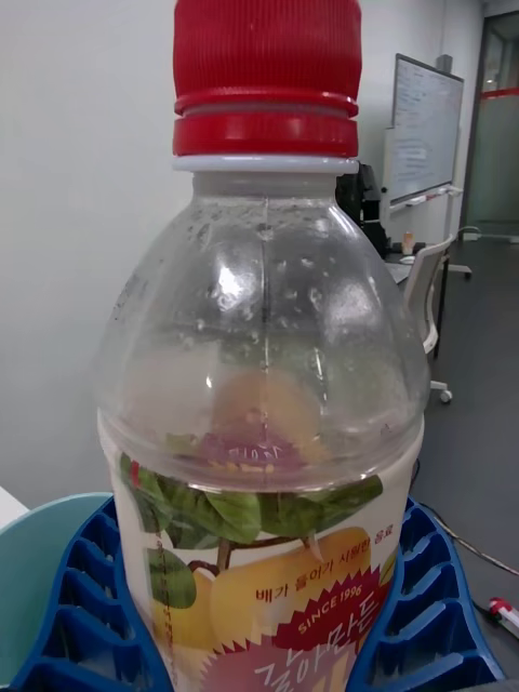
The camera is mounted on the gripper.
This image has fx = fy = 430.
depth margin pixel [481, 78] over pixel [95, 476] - 3.61 m
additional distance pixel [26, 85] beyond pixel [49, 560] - 0.86 m
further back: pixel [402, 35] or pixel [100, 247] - Pixel [402, 35]
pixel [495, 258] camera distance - 5.03 m
